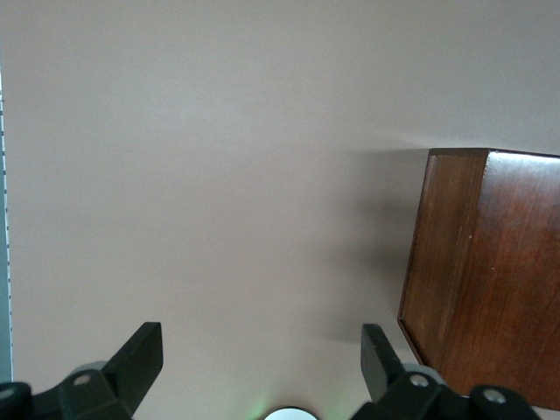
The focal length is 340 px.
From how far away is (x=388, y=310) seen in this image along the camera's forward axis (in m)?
0.682

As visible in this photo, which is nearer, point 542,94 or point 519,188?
point 519,188

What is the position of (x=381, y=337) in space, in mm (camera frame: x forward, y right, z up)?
(134, 39, -49)

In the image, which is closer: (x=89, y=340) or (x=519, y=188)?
(x=519, y=188)

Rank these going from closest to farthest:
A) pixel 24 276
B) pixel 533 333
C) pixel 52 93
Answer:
pixel 533 333, pixel 52 93, pixel 24 276

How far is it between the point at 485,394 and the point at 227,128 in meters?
0.606

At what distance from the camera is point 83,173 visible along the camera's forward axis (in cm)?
67.9

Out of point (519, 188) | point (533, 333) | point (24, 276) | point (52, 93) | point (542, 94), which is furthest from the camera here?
point (24, 276)

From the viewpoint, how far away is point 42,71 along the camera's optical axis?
64.8 centimetres

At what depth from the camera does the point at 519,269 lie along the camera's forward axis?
437mm

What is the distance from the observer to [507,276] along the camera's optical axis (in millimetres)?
440

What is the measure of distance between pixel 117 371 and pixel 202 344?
0.666 meters

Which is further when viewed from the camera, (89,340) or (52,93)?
(89,340)

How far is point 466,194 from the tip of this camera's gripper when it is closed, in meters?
0.400

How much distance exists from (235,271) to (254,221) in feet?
0.367

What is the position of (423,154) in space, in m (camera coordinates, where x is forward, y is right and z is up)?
(0.622, 0.260, 0.109)

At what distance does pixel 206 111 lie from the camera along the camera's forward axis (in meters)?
0.638

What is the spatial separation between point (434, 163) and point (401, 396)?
0.567 meters

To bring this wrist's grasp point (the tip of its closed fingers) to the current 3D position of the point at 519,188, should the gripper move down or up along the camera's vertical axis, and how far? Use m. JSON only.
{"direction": "up", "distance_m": 0.094}

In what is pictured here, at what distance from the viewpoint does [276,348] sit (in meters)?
0.716

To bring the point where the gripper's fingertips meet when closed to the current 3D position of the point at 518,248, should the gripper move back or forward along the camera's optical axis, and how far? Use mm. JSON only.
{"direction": "forward", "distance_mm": 268}

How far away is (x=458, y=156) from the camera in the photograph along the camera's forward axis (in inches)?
19.67

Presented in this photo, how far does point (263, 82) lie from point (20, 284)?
0.677 m

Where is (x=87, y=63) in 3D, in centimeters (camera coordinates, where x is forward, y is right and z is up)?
(63.8, -37.0, 28.6)

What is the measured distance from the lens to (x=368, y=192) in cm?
64.3

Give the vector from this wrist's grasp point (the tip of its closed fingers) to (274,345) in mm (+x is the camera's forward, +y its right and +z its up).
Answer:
(551, -8, -216)

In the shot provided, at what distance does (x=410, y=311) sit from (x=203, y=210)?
43.8cm
